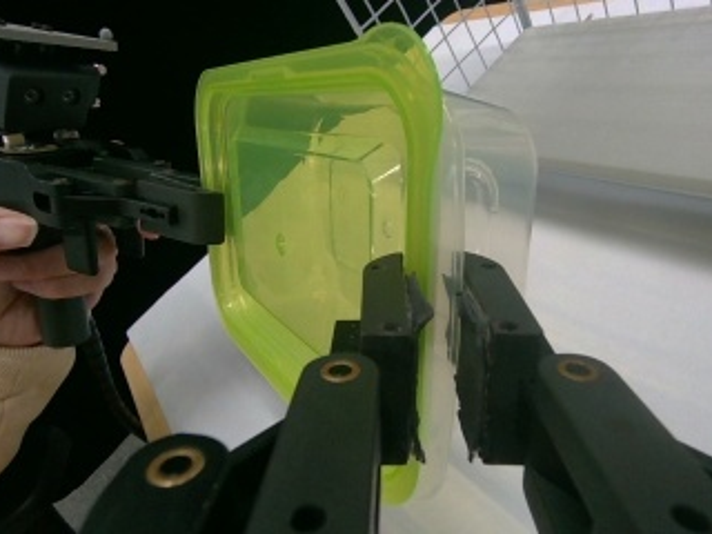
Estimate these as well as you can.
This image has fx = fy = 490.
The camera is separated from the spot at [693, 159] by 241 millimeters.
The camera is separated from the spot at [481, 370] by 74 millimeters.
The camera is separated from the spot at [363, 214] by 168 millimeters.
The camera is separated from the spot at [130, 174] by 247 millimeters.
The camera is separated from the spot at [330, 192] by 178 millimeters.
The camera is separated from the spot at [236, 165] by 221 millimeters.
